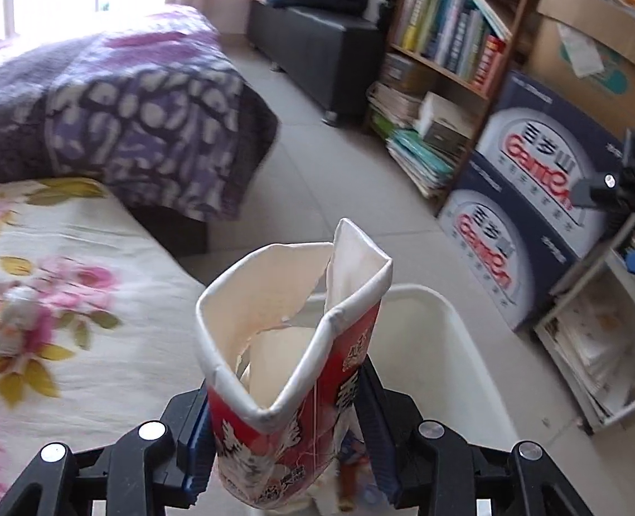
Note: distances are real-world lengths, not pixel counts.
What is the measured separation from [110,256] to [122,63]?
342 millimetres

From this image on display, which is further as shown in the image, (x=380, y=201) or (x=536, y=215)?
(x=380, y=201)

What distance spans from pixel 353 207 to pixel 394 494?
2.701 ft

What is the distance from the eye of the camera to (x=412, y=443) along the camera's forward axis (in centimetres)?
7.1

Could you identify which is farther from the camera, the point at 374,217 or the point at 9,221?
the point at 374,217

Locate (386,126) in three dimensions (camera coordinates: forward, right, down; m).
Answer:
(1.061, 0.232, -0.435)

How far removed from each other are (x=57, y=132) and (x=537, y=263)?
0.861m

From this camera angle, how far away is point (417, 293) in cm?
32.1

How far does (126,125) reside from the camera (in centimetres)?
38.1

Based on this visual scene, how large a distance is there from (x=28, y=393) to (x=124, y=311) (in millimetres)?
105

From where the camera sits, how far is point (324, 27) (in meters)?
1.007

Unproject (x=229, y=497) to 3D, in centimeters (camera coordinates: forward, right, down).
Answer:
(16.7, -5.1, 14.5)

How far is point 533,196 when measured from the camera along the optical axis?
2.004 feet

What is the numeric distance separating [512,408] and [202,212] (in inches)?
25.56

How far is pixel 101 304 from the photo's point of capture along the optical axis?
0.236 m

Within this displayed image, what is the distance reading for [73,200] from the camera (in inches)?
12.58

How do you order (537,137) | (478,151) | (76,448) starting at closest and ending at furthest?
(76,448) → (537,137) → (478,151)

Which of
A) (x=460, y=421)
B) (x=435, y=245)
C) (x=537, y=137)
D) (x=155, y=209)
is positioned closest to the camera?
(x=460, y=421)

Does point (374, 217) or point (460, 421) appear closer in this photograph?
point (460, 421)

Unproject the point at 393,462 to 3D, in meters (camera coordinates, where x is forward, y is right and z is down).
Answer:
(0.066, 0.018, 0.045)

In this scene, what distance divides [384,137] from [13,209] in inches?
41.70

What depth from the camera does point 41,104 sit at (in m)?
0.322

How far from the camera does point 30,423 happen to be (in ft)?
0.506
